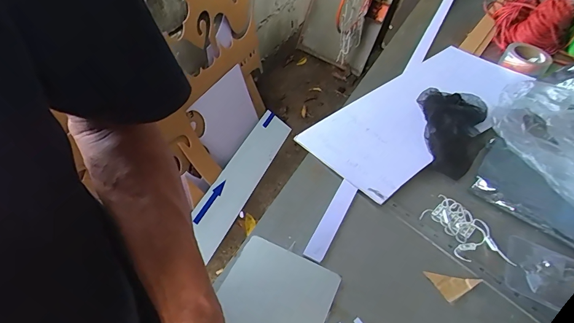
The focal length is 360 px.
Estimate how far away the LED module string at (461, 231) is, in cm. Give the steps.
Edge pixels: (442, 194), (514, 265)
True size ~ 15.5 cm
Size in the image = sqrt((514 - 442)**2 + (265 - 194)**2) = 101 px
Depth = focal length * true size / size in the image = 360 * 15.5 / 101 = 55.2 cm
